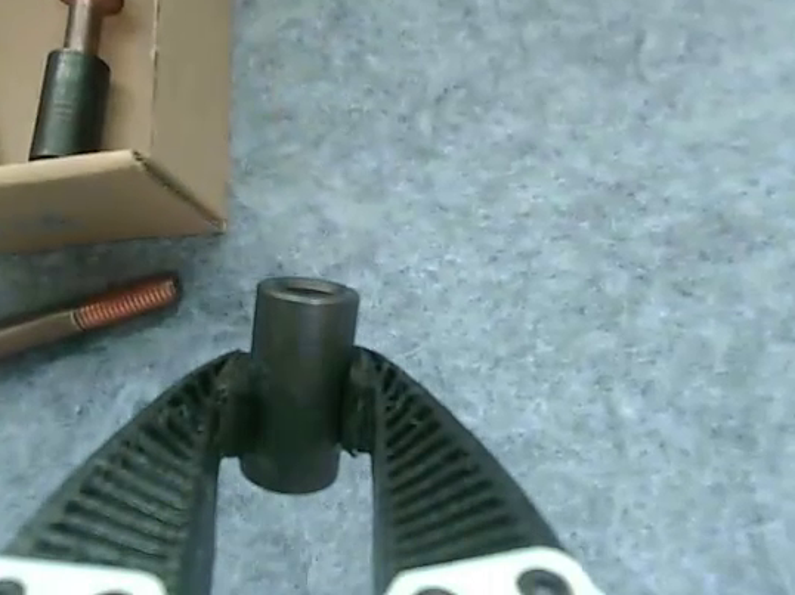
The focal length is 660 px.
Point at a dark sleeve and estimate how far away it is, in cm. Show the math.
Location: (303, 331)
Edge pixels: (253, 379), (345, 392)
Span in the image = √((345 - 253)² + (392 - 379)²) = 93 px
Physical span ≈ 1.6 cm
Distance from the camera = focal length × physical span / span in the image = 660 × 1.6 / 93 = 11.4 cm
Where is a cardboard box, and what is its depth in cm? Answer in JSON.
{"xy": [192, 64], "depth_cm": 17.3}
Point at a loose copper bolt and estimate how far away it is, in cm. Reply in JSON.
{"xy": [43, 331], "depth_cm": 18.4}
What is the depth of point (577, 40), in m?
0.18
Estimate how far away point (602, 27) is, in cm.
18.4
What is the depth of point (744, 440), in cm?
15.2
